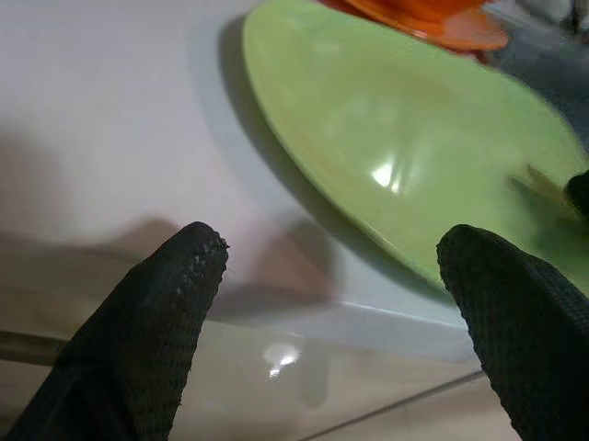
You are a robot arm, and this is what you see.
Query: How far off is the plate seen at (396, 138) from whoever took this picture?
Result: Looks like 20.6 cm.
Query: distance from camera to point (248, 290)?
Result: Approximately 13.2 cm.
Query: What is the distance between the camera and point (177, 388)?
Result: 7.3 cm from the camera.
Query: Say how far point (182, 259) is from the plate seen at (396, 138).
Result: It's about 15.9 cm.
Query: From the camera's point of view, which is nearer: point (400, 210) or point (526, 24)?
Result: Closer: point (400, 210)
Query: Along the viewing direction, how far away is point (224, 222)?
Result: I'd say 13.8 cm.
